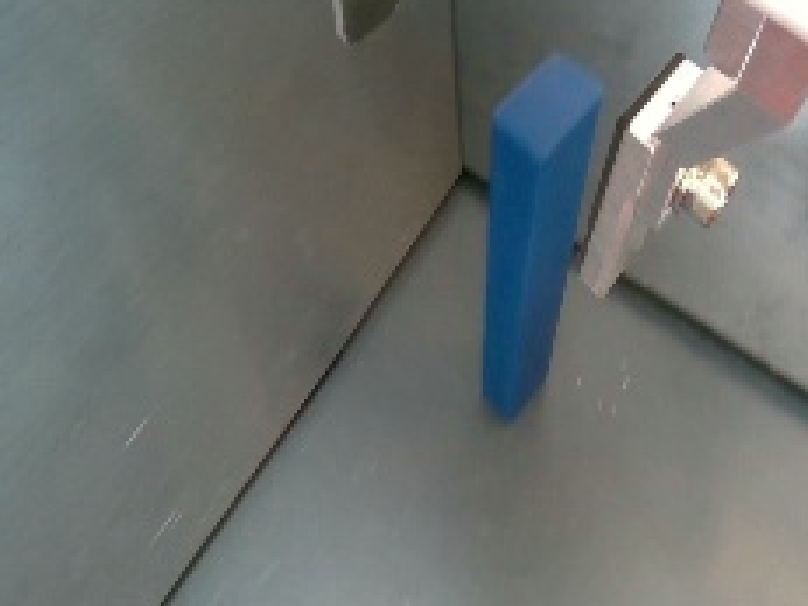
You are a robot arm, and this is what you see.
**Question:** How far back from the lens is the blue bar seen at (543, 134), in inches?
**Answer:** ~6.5 in

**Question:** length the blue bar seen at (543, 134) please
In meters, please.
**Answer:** ~0.147 m

